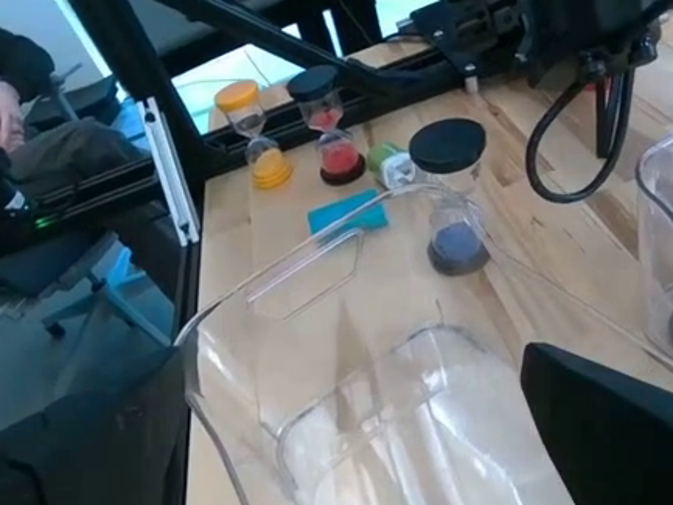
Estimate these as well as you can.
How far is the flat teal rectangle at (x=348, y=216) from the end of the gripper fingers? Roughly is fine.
~0.33 m

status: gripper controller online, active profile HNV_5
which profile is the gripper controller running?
HNV_5

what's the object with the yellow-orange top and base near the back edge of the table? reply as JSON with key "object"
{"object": "hourglass sand timer"}

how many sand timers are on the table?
There are three sand timers.

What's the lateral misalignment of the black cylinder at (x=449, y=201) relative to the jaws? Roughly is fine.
right by 0.07 m

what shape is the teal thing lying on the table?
Roughly rectangular

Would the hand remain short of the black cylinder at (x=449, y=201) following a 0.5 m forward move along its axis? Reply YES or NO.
NO

